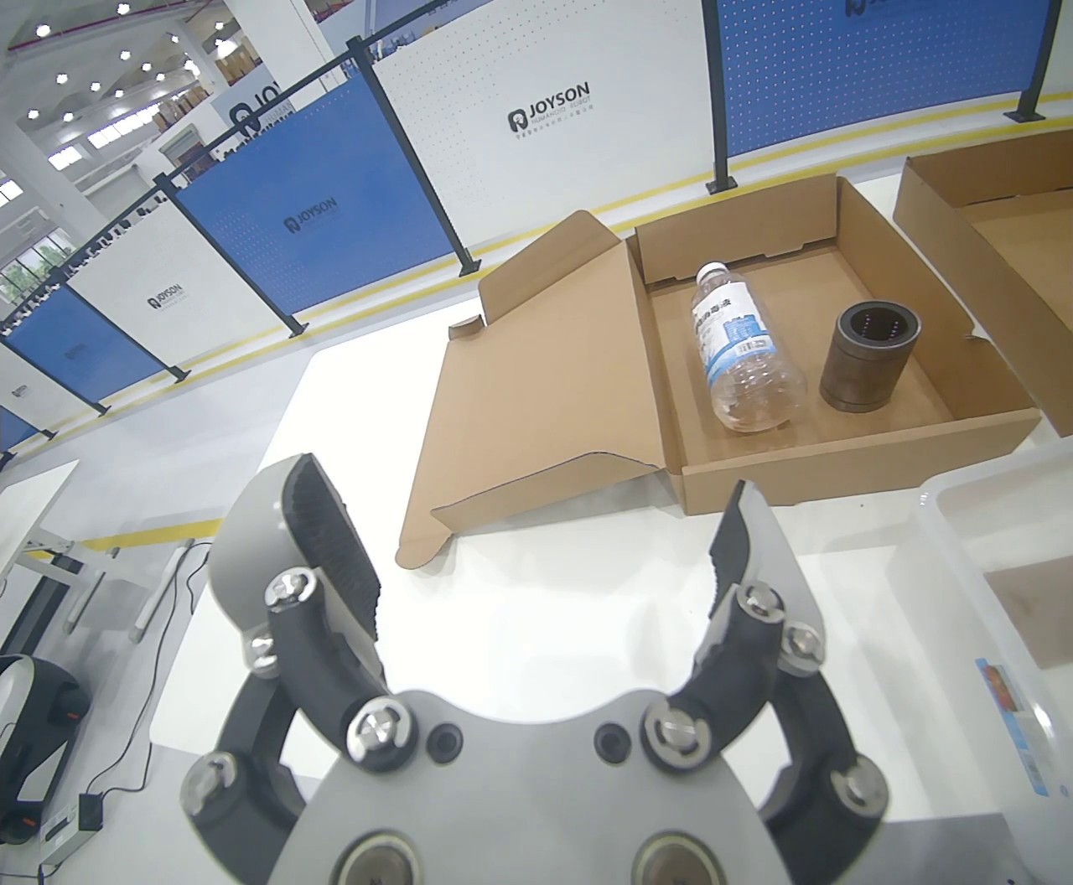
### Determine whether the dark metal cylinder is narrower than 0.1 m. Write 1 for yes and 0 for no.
1

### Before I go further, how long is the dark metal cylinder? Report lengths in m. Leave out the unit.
0.083

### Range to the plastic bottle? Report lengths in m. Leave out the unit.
0.292

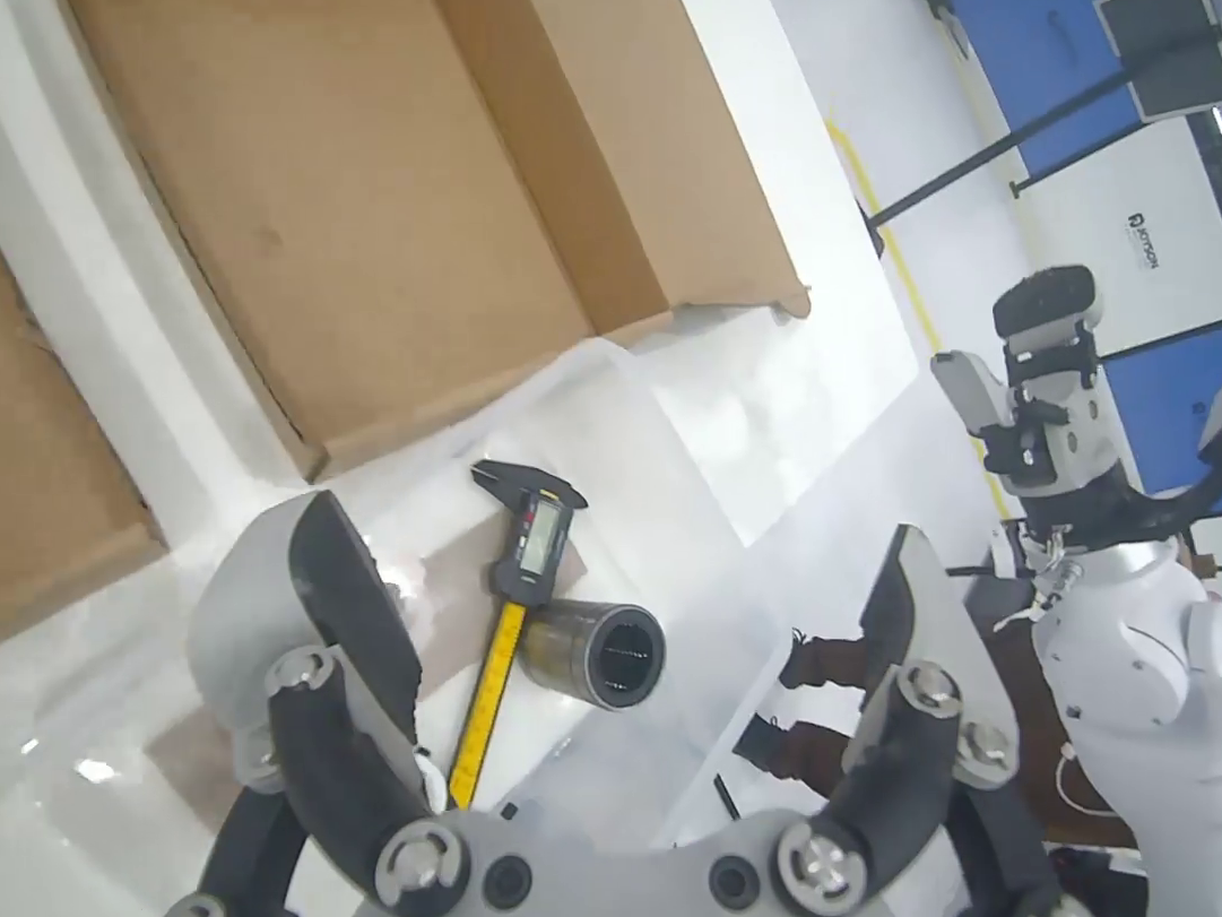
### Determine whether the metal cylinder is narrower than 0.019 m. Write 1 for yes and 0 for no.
0

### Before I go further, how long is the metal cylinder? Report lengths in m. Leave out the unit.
0.074

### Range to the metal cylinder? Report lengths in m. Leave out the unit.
0.265

